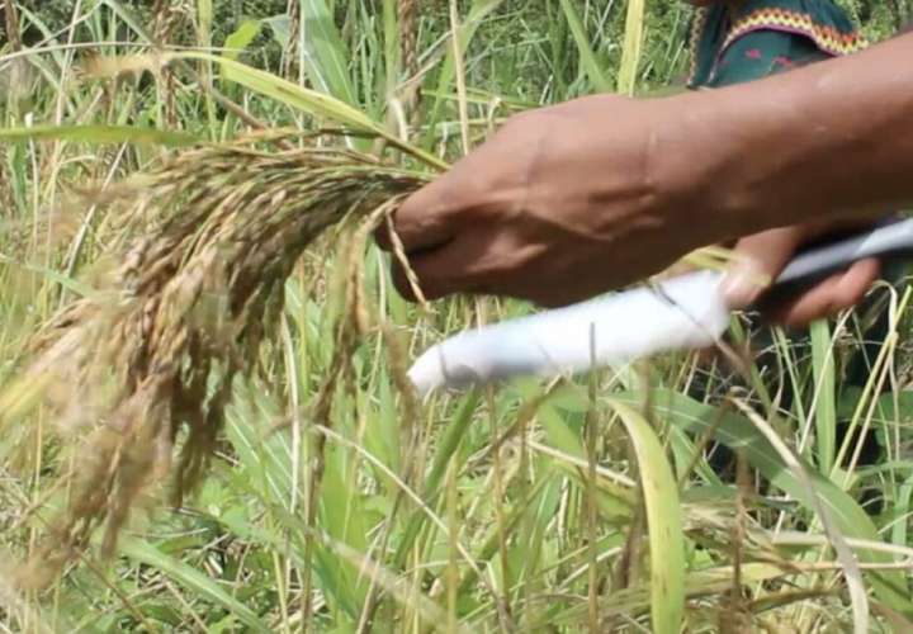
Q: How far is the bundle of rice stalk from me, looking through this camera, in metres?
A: Approximately 0.933 m.
